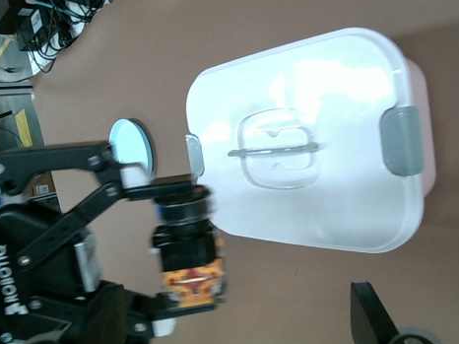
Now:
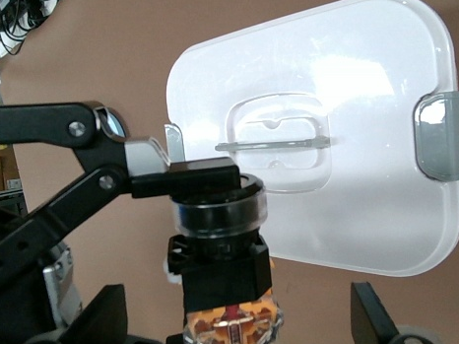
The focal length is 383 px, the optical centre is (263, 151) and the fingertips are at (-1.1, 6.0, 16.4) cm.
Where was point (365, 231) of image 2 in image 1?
[348, 218]
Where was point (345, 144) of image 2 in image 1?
[330, 148]
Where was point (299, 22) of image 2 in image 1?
[290, 52]
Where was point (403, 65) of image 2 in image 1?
[370, 86]
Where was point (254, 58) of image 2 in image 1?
[257, 80]
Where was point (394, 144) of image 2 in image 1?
[367, 148]
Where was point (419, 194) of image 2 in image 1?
[386, 187]
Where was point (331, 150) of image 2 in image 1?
[320, 153]
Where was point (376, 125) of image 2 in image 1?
[353, 133]
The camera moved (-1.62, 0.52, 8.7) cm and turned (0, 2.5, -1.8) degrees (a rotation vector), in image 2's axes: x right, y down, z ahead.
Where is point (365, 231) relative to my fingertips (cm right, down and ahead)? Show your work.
Match in image 1: (348, 218)
Lens distortion: small
Corrected for the turn = (348, 218) rotated by (0, -2.5, 1.8) degrees = (329, 220)
Shift in x = 329 − 365 = -36 px
Pixels from centre = 329 − 263 = 66 px
Depth = (focal length × move right − pixels from centre × move ahead) ÷ shift = (383 × (-1.62) − 66 × 8.7) ÷ (-36) = (-620.46 − 574.2) ÷ (-36) = -1194.66 ÷ (-36) = 33.2 cm
Right of the camera = (x − centre x) × depth ÷ focal length = (365 − 263) × 33.2 ÷ 383 = 8.8 cm
Down from the camera = (y − centre y) × depth ÷ focal length = (231 − 151) × 33.2 ÷ 383 = 6.9 cm
From the fingertips = (right, down, depth) − fingertips = (8.8, 6.9, 33.2) − (-1.1, 6.0, 16.4) = (9.9, 0.9, 16.8) cm
Between the fingers? no
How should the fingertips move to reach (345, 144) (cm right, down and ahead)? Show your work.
Match in image 1: (330, 148)
Lens distortion: small
Corrected for the turn = (330, 148) rotated by (0, -2.5, 1.8) degrees = (313, 150)
Shift in x = 313 − 345 = -32 px
Pixels from centre = 313 − 263 = 50 px
Depth = (focal length × move right − pixels from centre × move ahead) ÷ shift = (383 × (-1.62) − 50 × 8.7) ÷ (-32) = (-620.46 − 435) ÷ (-32) = -1055.46 ÷ (-32) = 33.0 cm
Right of the camera = (x − centre x) × depth ÷ focal length = (345 − 263) × 33.0 ÷ 383 = 7.1 cm
Down from the camera = (y − centre y) × depth ÷ focal length = (144 − 151) × 33.0 ÷ 383 = -0.6 cm
From the fingertips = (right, down, depth) − fingertips = (7.1, -0.6, 33.0) − (-1.1, 6.0, 16.4) = (8.2, -6.6, 16.6) cm
Between the fingers? no
